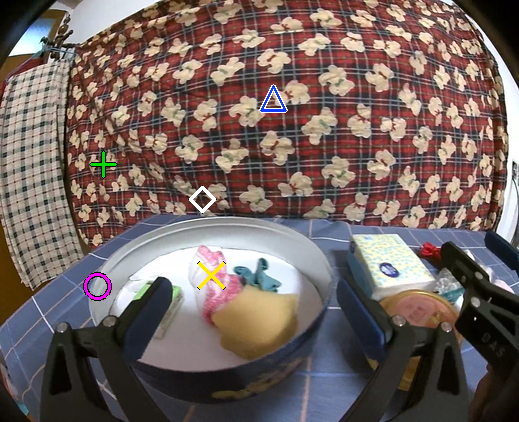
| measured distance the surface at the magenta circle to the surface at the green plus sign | 60.3 centimeters |
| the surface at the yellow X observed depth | 20.2 centimeters |
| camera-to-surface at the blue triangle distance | 36.5 centimeters |
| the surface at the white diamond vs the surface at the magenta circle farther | the surface at the white diamond |
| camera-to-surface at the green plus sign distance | 55.3 centimeters |
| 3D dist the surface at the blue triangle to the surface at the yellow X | 37.1 centimeters |
